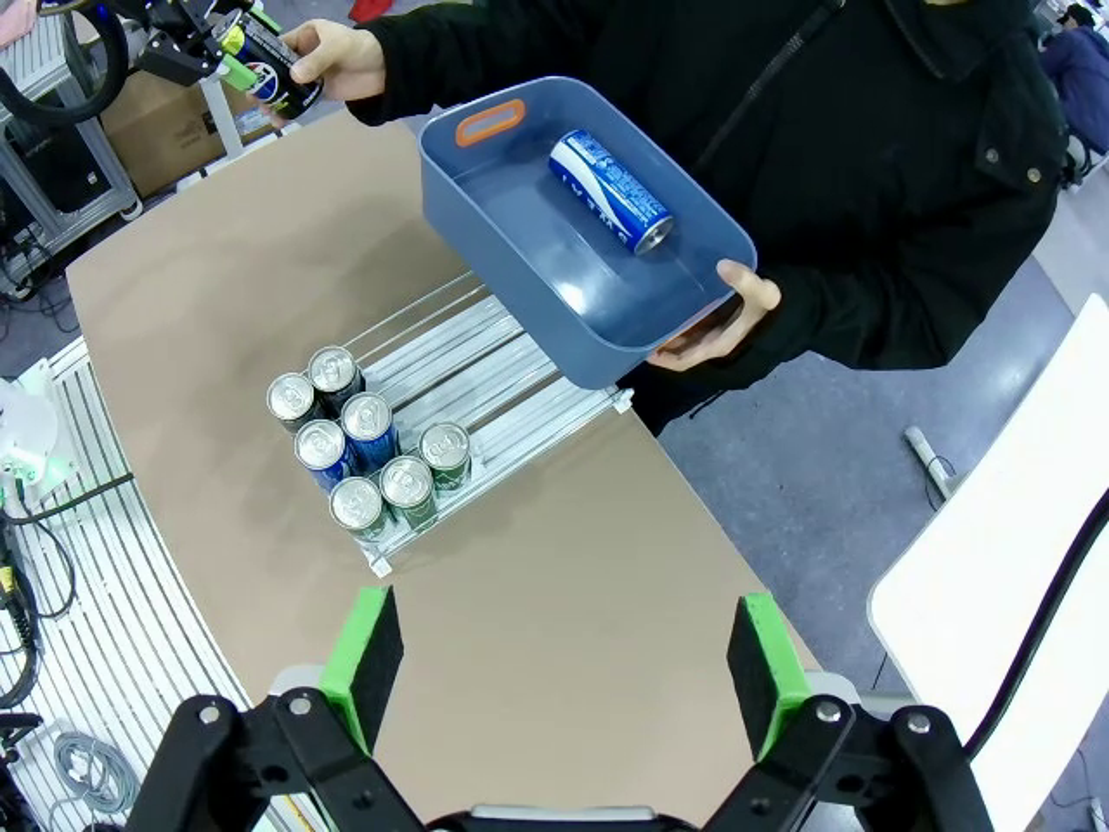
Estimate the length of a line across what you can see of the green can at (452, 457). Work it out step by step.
Real span ≈ 4.6 cm
Edges: (423, 457), (470, 457)
Span in pixels = 470 - 423 = 47 px
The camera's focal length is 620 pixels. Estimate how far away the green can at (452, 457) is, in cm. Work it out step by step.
Distance = focal length × real span / span in pixels = 620 × 4.6 / 47 = 60.7 cm
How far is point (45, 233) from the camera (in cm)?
144.2
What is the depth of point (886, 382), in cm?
197.4
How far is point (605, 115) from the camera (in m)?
0.559
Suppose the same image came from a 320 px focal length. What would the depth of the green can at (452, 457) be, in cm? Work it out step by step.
Distance = focal length × real span / span in pixels = 320 × 4.6 / 47 = 31.3 cm
